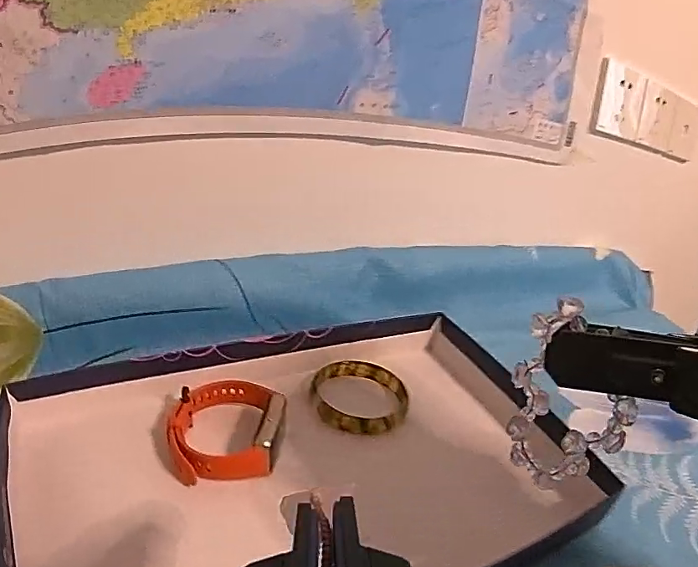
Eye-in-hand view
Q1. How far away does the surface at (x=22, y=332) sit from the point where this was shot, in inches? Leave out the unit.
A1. 12

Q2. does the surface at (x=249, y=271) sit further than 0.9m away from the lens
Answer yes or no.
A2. No.

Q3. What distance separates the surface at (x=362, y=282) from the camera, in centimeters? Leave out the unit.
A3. 42

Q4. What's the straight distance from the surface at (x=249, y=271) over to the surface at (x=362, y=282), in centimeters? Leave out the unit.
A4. 9

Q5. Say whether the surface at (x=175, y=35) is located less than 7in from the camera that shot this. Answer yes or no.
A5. No.

